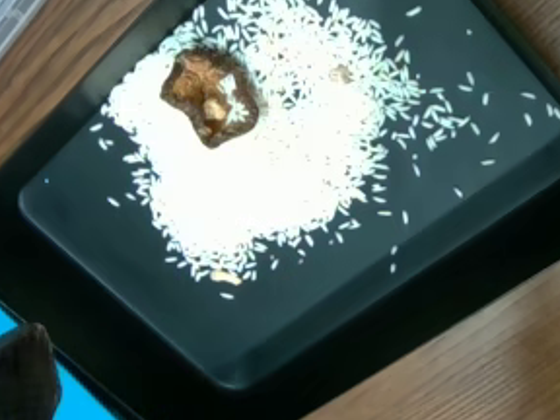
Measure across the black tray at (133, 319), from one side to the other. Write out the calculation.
True size ≈ 19.6 cm
Edge pixels: (136, 24), (406, 350)
Size in pixels = √((406 − 136)² + (350 − 24)²) = 423 px
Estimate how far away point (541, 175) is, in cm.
28.8
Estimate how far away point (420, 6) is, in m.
0.265
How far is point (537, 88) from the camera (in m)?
0.273
